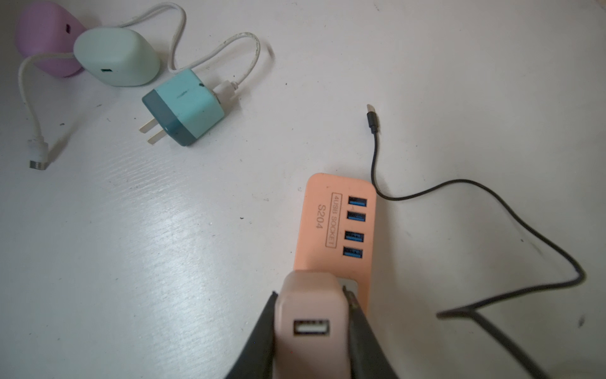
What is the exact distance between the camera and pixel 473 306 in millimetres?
158

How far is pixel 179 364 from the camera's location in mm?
148

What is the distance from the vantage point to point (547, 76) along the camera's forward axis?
0.683 ft

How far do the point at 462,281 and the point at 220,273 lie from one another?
0.184m

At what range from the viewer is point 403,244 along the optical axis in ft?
0.550

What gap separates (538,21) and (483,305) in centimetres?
28.2

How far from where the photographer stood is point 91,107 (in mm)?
194

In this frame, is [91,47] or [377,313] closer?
[377,313]

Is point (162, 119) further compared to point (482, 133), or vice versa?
point (482, 133)

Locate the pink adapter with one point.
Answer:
[311,305]

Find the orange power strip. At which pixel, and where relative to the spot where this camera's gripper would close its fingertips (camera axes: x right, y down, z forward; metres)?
[330,226], offset (0.014, -0.026, 0.045)

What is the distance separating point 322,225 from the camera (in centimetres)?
14.0

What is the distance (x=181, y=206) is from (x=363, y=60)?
0.680ft

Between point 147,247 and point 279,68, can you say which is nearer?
point 147,247

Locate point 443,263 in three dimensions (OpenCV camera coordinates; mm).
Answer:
(105, 56, 165)

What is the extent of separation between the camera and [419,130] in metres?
0.191

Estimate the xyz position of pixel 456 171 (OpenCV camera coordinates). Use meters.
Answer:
(0.128, -0.011, 0.183)

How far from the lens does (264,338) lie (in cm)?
7.0

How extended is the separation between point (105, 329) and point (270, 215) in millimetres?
139
